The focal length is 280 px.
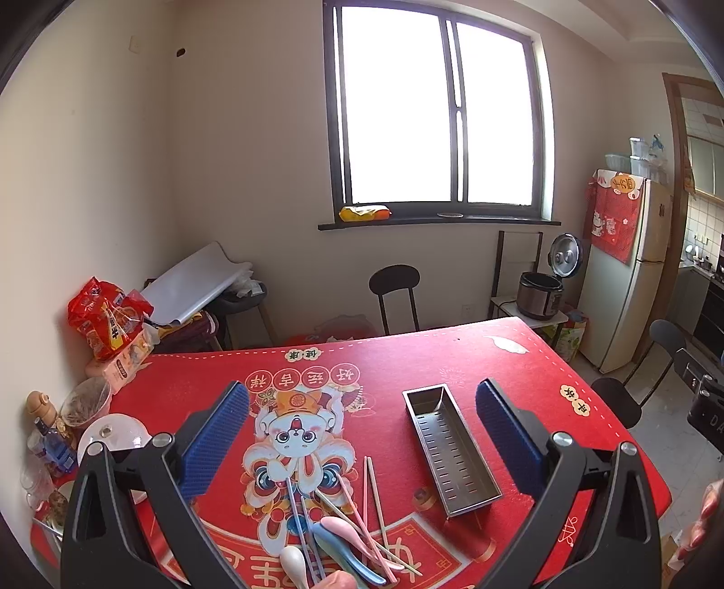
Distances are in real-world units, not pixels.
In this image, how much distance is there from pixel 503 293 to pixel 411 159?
103.1cm

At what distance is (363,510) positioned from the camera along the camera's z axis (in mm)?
355

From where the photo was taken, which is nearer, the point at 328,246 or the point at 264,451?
the point at 264,451

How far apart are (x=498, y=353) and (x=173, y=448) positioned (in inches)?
30.64

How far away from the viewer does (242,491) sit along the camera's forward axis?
37.9cm

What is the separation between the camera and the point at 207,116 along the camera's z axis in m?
1.019

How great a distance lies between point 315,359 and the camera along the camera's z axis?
72.9cm

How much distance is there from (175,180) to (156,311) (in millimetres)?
747

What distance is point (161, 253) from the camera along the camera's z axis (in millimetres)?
1088

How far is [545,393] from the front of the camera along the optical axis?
53.7cm

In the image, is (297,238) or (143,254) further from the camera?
(297,238)

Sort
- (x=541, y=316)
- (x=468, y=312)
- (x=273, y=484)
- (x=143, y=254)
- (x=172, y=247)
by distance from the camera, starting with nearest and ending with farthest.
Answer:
1. (x=273, y=484)
2. (x=143, y=254)
3. (x=172, y=247)
4. (x=541, y=316)
5. (x=468, y=312)

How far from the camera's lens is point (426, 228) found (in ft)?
4.671

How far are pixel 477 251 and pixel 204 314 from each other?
145.0 cm

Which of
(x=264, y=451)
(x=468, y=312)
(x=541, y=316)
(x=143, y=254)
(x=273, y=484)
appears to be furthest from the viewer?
(x=468, y=312)

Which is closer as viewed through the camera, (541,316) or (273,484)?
(273,484)

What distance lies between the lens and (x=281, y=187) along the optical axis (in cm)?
125.3

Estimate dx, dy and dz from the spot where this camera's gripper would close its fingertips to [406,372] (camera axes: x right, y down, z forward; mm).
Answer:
(115, 140, 537)

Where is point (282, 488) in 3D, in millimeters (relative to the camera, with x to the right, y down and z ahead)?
(-136, 326, 394)

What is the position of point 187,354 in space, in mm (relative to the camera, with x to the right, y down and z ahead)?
(-548, 167, 751)

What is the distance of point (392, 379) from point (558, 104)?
6.601 ft

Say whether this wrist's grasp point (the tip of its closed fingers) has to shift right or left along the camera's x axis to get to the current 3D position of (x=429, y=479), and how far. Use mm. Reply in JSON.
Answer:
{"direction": "right", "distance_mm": 121}

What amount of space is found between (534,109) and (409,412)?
2.018 meters

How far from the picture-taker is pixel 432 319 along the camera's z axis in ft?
5.497

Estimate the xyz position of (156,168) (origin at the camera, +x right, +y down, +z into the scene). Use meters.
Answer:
(-1.008, -0.657, 0.992)

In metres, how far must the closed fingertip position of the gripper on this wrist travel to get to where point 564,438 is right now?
0.094

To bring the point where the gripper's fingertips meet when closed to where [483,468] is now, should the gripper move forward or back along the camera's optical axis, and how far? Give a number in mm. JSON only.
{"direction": "forward", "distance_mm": 245}
